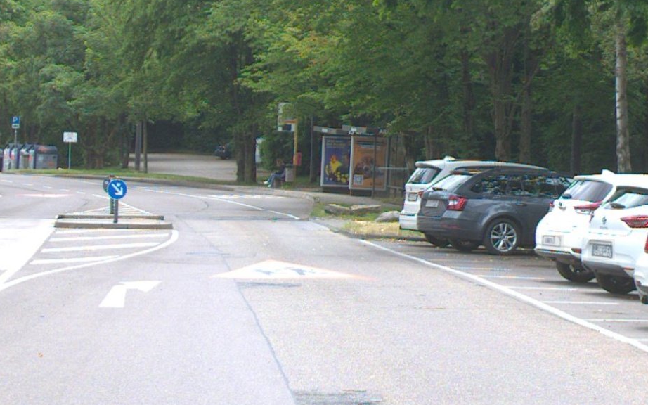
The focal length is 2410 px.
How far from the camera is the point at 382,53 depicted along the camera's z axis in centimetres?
6868

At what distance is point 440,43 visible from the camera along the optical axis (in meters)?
59.2

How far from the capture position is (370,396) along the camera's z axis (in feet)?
51.6

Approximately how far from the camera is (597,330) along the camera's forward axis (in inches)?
891

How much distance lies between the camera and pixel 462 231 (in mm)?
40643

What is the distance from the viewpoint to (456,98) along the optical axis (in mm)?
68701
